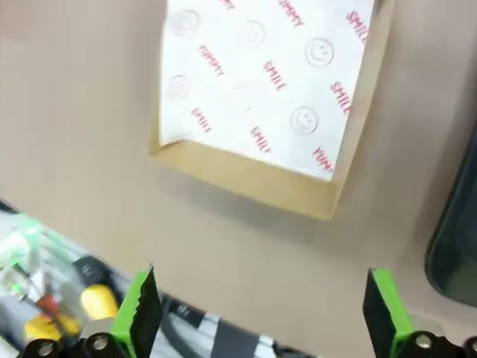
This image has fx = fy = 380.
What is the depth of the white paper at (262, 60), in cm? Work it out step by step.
Real size ≈ 12.3 cm
Endpoints: (163, 39), (356, 80)
Apparent size = √((356 − 163)² + (80 − 39)²) = 197 px
Distance = focal length × real size ÷ apparent size = 380 × 12.3 ÷ 197 = 23.7 cm
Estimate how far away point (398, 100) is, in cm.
21.8
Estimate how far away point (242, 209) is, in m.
0.28
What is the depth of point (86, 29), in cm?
28.2
